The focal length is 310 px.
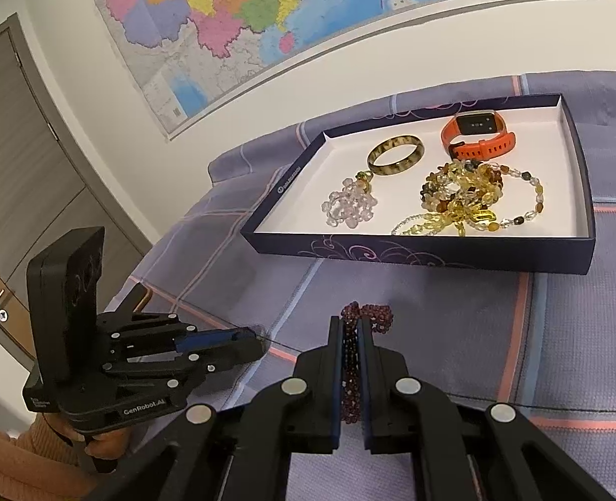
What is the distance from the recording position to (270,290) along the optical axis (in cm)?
26.7

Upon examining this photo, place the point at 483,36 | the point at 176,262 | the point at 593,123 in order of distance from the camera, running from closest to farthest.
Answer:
the point at 593,123 < the point at 483,36 < the point at 176,262

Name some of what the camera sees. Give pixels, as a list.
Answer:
- garnet bracelet (379,317)

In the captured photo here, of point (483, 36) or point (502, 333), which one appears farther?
point (483, 36)

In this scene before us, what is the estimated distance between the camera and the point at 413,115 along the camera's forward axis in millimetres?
302

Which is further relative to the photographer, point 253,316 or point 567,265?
point 253,316

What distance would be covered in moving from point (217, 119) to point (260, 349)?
0.552 meters

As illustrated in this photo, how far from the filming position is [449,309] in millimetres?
163

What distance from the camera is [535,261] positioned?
13.6cm

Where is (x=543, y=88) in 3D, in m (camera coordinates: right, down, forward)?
(0.252, -0.182, 0.227)

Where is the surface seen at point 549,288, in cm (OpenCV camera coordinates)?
(13.3, 2.2, 13.1)

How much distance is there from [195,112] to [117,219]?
1.001 meters

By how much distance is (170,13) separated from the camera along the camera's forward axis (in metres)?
0.429

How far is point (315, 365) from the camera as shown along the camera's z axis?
3.67 inches

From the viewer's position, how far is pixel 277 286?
266 mm

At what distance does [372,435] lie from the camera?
6.5 cm

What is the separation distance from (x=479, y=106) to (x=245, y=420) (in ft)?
1.042

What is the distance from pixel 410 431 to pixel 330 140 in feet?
1.245
